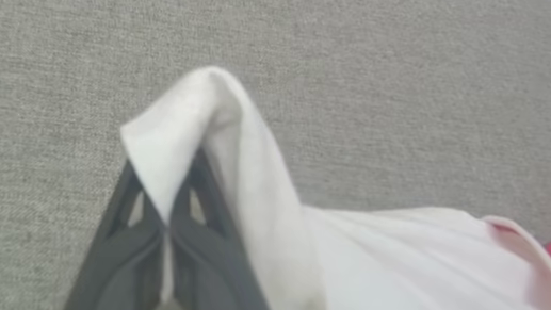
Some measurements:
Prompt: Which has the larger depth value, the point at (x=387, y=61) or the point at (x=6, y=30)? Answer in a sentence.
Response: It would be the point at (x=387, y=61).

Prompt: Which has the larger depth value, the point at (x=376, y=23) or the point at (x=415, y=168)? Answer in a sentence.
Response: It would be the point at (x=376, y=23).

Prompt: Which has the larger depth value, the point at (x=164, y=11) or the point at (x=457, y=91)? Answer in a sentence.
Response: It would be the point at (x=457, y=91).

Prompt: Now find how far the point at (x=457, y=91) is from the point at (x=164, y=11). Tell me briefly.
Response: 135 mm or so.

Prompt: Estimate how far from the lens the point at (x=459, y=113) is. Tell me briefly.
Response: Roughly 239 mm.

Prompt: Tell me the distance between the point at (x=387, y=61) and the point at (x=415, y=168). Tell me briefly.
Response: Roughly 56 mm in a straight line.

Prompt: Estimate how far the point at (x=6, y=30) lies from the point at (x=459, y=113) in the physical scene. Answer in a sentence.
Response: That's roughly 188 mm.

